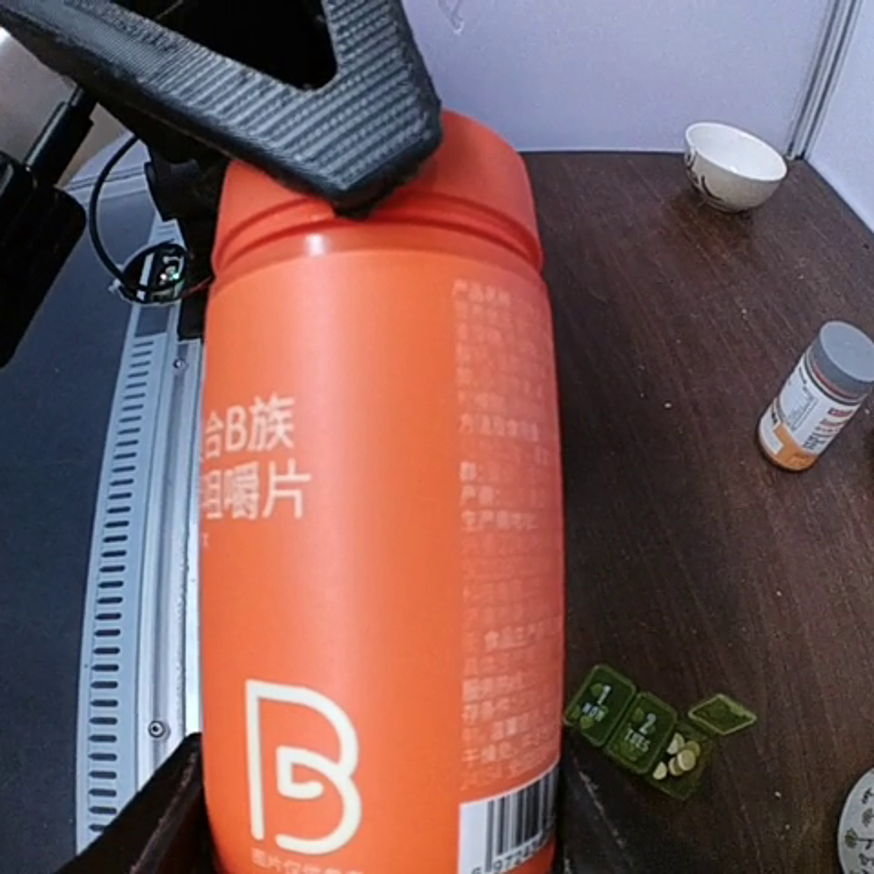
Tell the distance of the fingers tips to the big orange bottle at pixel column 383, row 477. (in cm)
Around 5.8 cm, I'd say.

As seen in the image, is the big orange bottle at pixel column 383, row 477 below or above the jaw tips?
In the image, the big orange bottle at pixel column 383, row 477 is above the jaw tips.

